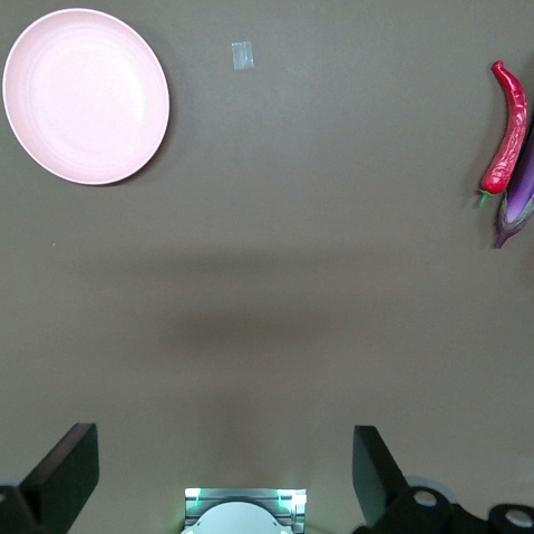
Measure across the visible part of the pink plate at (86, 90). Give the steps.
Physical size ≈ 19.8 cm
Opposite edges: (3, 96), (168, 96)
Size in pixels = 168 − 3 = 165 px
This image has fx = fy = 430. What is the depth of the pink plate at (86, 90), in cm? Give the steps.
Distance from the camera = focal length × physical size ÷ size in pixels = 430 × 19.8 ÷ 165 = 51.6 cm
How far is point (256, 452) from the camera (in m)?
0.679
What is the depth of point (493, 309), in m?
0.617
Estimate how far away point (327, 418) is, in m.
0.663
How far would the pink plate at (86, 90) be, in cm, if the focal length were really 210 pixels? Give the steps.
Distance from the camera = focal length × physical size ÷ size in pixels = 210 × 19.8 ÷ 165 = 25.2 cm
